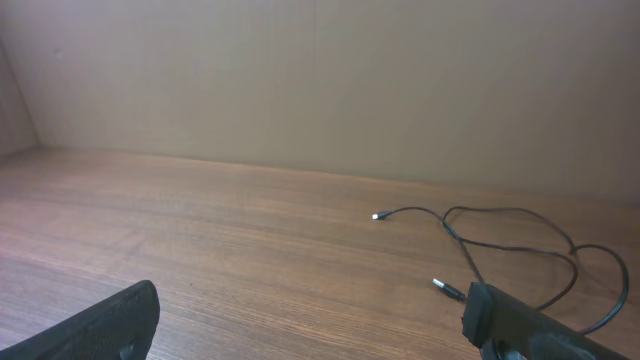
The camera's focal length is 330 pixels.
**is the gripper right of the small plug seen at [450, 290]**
Nope.

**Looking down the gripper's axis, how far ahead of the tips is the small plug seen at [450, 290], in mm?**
199 mm.

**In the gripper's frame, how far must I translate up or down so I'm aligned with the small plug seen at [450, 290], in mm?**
185 mm down.

